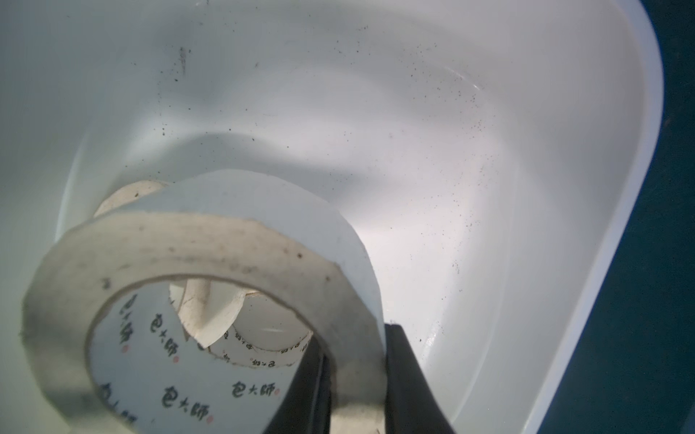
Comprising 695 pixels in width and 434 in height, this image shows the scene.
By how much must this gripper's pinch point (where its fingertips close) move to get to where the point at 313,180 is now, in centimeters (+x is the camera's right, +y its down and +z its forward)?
(-2.7, -7.4, 10.6)

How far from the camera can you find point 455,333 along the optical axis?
0.23 meters

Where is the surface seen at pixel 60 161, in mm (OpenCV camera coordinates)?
(-174, -28, 148)

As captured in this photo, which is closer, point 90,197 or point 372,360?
point 372,360

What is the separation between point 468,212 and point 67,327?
0.778ft

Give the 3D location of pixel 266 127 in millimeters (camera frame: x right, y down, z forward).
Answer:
(-62, -61, 191)

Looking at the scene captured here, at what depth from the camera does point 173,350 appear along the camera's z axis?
0.314 feet

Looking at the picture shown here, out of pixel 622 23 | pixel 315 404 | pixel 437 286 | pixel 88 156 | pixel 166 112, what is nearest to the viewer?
pixel 315 404

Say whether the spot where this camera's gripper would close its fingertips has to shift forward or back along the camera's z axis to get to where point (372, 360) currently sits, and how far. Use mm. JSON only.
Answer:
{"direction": "back", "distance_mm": 28}

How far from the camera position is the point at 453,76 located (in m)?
0.19

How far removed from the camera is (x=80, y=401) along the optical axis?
0.07 metres

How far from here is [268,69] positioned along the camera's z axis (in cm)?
18.4

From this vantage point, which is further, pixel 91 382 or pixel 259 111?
pixel 259 111

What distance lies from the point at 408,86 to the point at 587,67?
105 millimetres

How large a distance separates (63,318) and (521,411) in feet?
0.77

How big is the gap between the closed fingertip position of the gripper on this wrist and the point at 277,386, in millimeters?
35

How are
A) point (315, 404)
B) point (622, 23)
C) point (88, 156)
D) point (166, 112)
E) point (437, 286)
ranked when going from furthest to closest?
point (437, 286) → point (166, 112) → point (88, 156) → point (622, 23) → point (315, 404)

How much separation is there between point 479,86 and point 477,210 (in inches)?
3.72

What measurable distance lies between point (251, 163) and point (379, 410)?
6.90 inches

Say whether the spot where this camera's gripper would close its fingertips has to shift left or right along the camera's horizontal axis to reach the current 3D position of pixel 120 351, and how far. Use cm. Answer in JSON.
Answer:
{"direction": "left", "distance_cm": 7.5}

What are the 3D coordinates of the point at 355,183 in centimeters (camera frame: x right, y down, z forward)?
(0.8, -2.1, 20.3)

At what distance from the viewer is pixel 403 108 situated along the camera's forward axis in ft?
0.64

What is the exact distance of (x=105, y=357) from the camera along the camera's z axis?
0.250ft

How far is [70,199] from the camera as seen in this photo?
159mm

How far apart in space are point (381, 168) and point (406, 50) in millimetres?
85

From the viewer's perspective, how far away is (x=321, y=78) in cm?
18.7

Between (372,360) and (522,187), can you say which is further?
(522,187)
